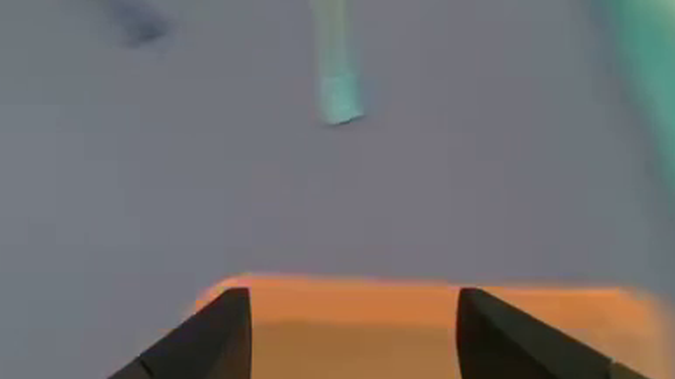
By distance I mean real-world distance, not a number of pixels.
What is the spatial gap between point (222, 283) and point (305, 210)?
0.058 meters

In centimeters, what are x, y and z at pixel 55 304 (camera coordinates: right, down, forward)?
(-14.2, 5.8, 27.5)

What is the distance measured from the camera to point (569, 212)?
1.039 feet

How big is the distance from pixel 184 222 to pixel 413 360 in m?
0.137

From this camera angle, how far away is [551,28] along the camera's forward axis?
14.15 inches

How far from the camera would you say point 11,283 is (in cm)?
27.7

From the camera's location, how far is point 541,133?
0.333 metres

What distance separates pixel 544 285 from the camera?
0.301m

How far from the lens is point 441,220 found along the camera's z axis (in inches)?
12.14

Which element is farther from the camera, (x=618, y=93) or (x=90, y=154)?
(x=618, y=93)

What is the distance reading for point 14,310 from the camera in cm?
27.3

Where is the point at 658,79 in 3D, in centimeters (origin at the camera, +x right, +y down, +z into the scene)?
(19.0, -6.5, 35.1)

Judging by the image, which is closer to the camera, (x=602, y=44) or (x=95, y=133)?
(x=95, y=133)

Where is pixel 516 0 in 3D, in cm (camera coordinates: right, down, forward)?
(11.0, -11.6, 36.5)

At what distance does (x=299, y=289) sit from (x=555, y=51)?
21.1cm

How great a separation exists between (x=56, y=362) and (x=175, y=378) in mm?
237

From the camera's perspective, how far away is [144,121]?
0.316m

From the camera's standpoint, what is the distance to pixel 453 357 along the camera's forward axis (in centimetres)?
28.0

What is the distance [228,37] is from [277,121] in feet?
0.204

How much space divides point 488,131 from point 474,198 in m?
0.042
